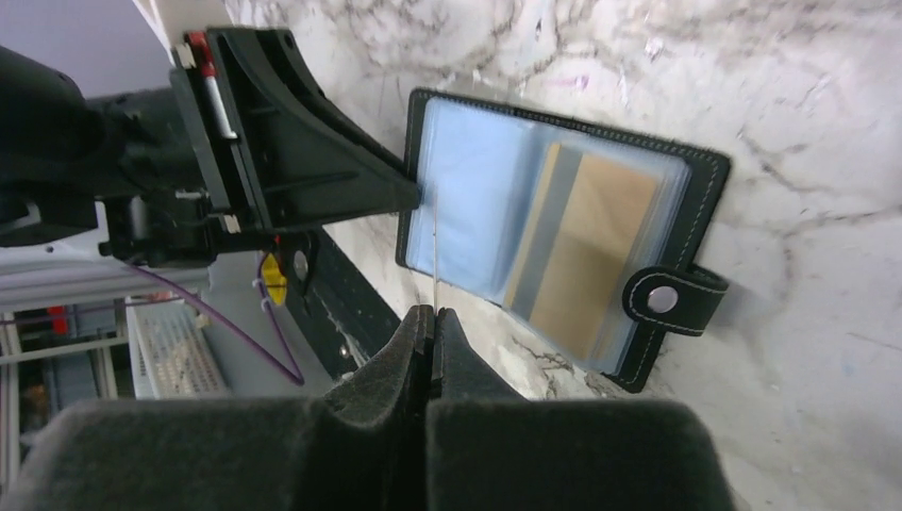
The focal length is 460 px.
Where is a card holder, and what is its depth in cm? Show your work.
Location: (574, 201)
Endpoints: (536, 331), (584, 122)
Span in the image = sqrt((584 - 536)^2 + (331 - 122)^2) = 214 px
Actual span ≈ 9.9 cm
Distance from the camera = focal length * actual span / span in the image = 460 * 9.9 / 214 = 21.3 cm
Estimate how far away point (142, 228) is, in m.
0.389
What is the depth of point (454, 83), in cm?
26.7
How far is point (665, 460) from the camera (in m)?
0.031
